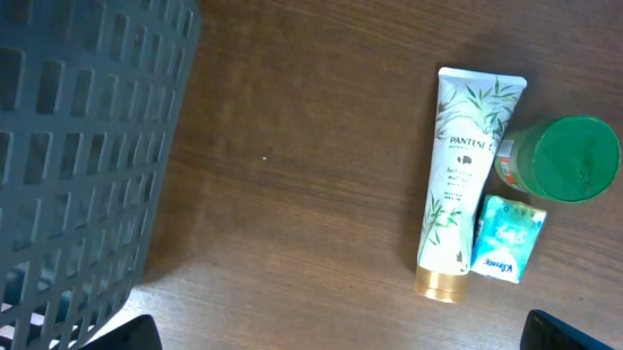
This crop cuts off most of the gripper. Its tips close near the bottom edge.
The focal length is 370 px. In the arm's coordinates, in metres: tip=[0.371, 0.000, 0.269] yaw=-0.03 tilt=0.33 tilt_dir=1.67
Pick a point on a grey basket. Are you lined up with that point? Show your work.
Grey basket: pixel (87, 58)
Where the gripper would land: (355, 200)
Offset right in the image: about -0.143 m
Offset up in the image: about 0.097 m
Image right, in the arm's axes = (cos(yaw), sin(yaw)) = (cos(-0.03), sin(-0.03)) = (1.000, -0.030)
Image up, in the arm's axes = (-sin(yaw), cos(yaw)) = (0.030, 1.000)
Move = offset right * image right + offset up * image up = -0.143 * (1.000, -0.030) + 0.097 * (0.030, 1.000) = (-0.140, 0.101) m
Goal = tip + move = (0.371, 0.000) + (-0.140, 0.101) = (0.231, 0.101) m
Length of the move = sqrt((-0.140)^2 + 0.101^2) = 0.173 m
Lined up (within 0.02 m)? 0.173 >= 0.02, so no
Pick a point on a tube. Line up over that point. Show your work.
Tube: pixel (479, 95)
Where the gripper would land: (355, 200)
Offset right in the image: about 0.110 m
Offset up in the image: about 0.099 m
Image right, in the arm's axes = (cos(yaw), sin(yaw)) = (cos(-0.03), sin(-0.03)) = (1.000, -0.030)
Image up, in the arm's axes = (-sin(yaw), cos(yaw)) = (0.030, 1.000)
Move = offset right * image right + offset up * image up = 0.110 * (1.000, -0.030) + 0.099 * (0.030, 1.000) = (0.113, 0.096) m
Goal = tip + move = (0.371, 0.000) + (0.113, 0.096) = (0.484, 0.096) m
Length of the move = sqrt(0.113^2 + 0.096^2) = 0.148 m
Already lined up (within 0.02 m)? 0.148 >= 0.02, so no
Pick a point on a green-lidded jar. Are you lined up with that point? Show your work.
Green-lidded jar: pixel (557, 162)
Where the gripper would land: (355, 200)
Offset right in the image: about 0.153 m
Offset up in the image: about 0.042 m
Image right, in the arm's axes = (cos(yaw), sin(yaw)) = (cos(-0.03), sin(-0.03)) = (1.000, -0.030)
Image up, in the arm's axes = (-sin(yaw), cos(yaw)) = (0.030, 1.000)
Move = offset right * image right + offset up * image up = 0.153 * (1.000, -0.030) + 0.042 * (0.030, 1.000) = (0.154, 0.037) m
Goal = tip + move = (0.371, 0.000) + (0.154, 0.037) = (0.525, 0.037) m
Length of the move = sqrt(0.154^2 + 0.037^2) = 0.158 m
Lined up (within 0.02 m)? 0.158 >= 0.02, so no
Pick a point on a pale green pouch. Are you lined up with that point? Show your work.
Pale green pouch: pixel (512, 220)
Where the gripper would land: (355, 200)
Offset right in the image: about 0.144 m
Offset up in the image: about -0.013 m
Image right, in the arm's axes = (cos(yaw), sin(yaw)) = (cos(-0.03), sin(-0.03)) = (1.000, -0.030)
Image up, in the arm's axes = (-sin(yaw), cos(yaw)) = (0.030, 1.000)
Move = offset right * image right + offset up * image up = 0.144 * (1.000, -0.030) + (-0.013) * (0.030, 1.000) = (0.144, -0.017) m
Goal = tip + move = (0.371, 0.000) + (0.144, -0.017) = (0.515, -0.017) m
Length of the move = sqrt(0.144^2 + (-0.017)^2) = 0.145 m
Lined up (within 0.02 m)? 0.145 >= 0.02, so no
